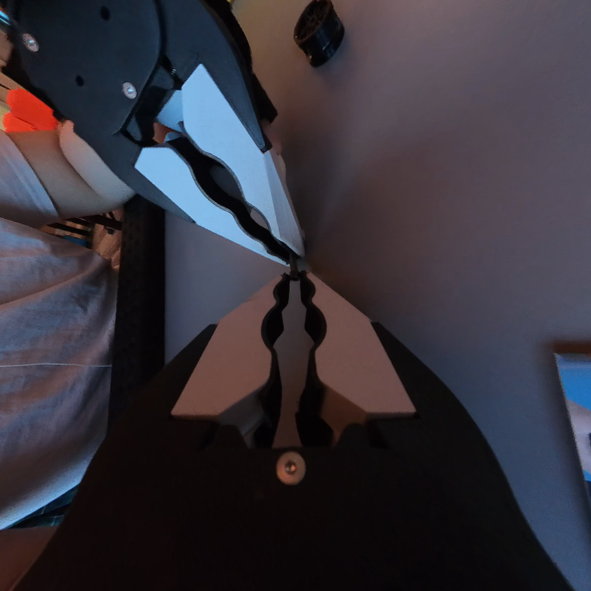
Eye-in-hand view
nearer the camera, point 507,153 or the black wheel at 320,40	point 507,153
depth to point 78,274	31.1 cm
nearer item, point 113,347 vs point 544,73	point 544,73
